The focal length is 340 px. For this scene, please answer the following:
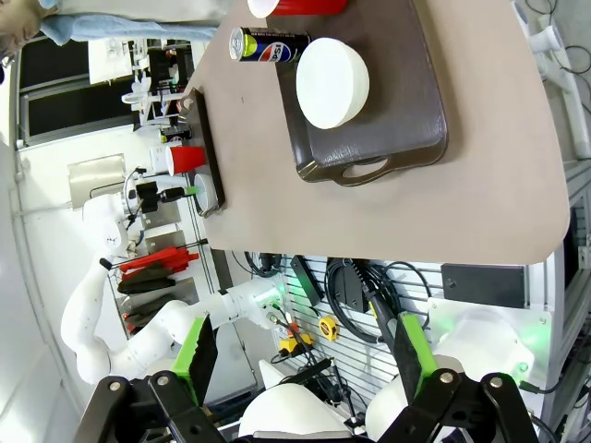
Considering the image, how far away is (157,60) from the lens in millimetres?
2808

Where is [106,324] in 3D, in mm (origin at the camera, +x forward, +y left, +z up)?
(3675, 2470, -1220)

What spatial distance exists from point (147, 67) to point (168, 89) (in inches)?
12.63

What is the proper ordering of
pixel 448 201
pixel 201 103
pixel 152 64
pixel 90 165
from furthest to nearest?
1. pixel 90 165
2. pixel 152 64
3. pixel 201 103
4. pixel 448 201

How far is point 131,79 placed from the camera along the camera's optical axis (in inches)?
145.20

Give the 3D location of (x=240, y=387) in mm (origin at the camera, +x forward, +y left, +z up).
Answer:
(4447, 864, -2295)

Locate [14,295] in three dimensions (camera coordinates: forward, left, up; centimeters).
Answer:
(264.1, 310.7, -72.8)

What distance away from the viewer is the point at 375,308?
0.657 m

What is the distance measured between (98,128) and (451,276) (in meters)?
4.315

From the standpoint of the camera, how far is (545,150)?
0.232 metres

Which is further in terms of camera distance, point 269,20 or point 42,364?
point 42,364

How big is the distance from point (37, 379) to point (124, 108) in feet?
11.252

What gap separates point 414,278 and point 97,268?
84.1 cm

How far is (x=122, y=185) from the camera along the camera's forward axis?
3743 millimetres

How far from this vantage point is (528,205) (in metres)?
0.260

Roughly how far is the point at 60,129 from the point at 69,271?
176.4cm

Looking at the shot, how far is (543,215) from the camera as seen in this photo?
0.815 ft

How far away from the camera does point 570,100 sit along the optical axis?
2.984ft

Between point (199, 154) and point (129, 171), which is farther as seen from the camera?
point (129, 171)

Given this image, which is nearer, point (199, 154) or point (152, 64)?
point (199, 154)

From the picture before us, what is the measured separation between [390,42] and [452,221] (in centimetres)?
21.6

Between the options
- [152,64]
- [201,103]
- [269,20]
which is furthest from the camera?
[152,64]

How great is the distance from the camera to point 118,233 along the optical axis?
2.796 feet
